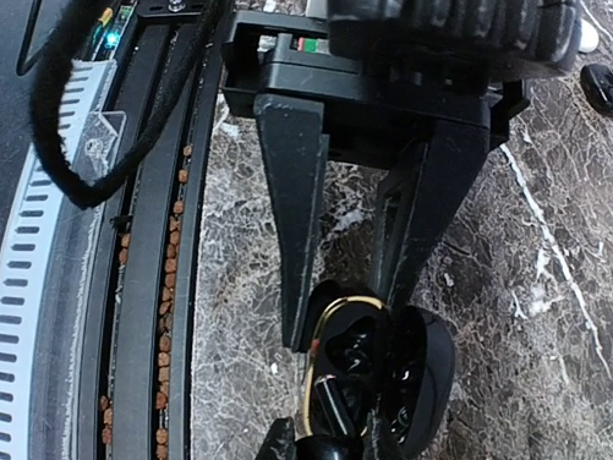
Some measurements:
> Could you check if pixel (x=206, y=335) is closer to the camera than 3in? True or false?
False.
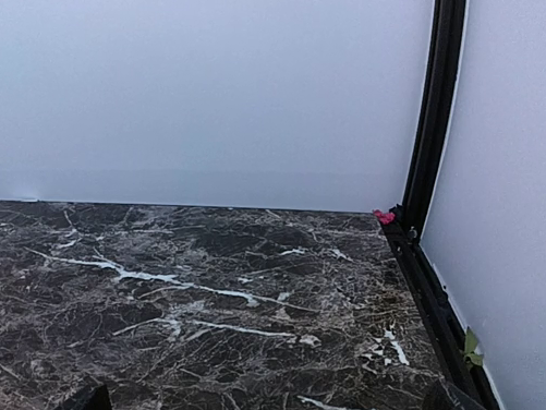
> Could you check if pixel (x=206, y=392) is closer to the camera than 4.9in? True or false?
False.
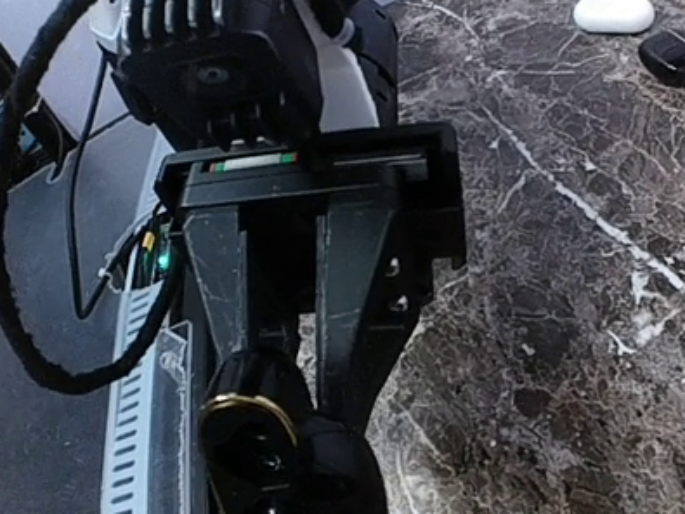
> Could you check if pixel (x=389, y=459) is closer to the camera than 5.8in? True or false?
False.
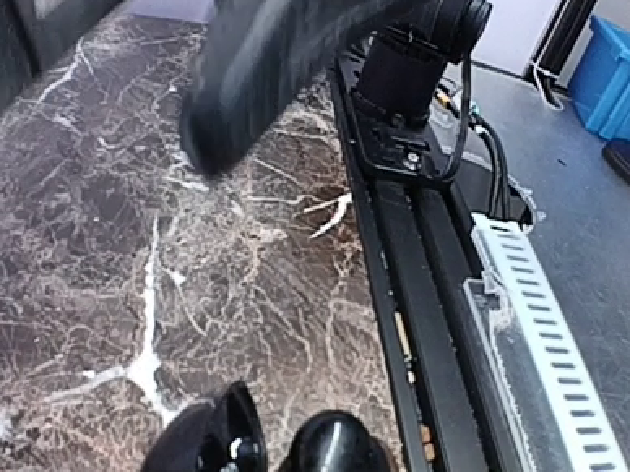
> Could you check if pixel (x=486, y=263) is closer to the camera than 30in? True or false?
True.
